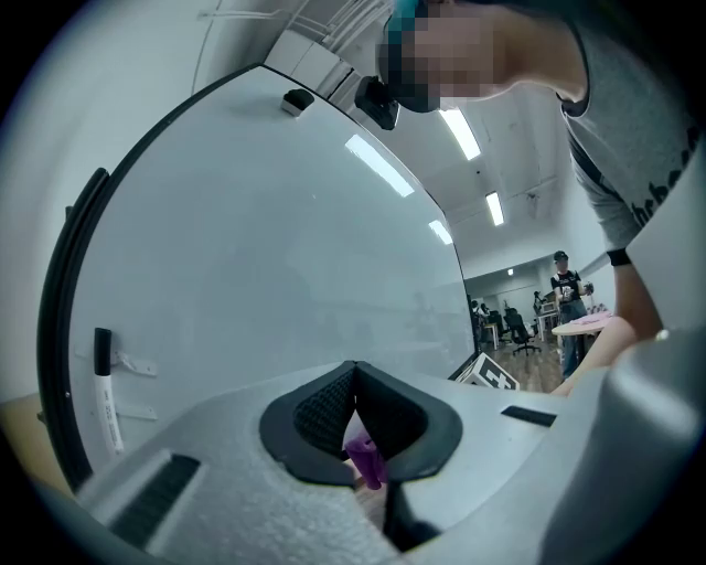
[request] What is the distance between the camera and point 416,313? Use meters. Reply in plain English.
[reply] The camera is separated from point 416,313 by 0.39m.
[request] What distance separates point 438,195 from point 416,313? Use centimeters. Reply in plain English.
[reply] Taking depth into account, point 438,195 and point 416,313 are 345cm apart.
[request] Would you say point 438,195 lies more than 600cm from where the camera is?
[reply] No
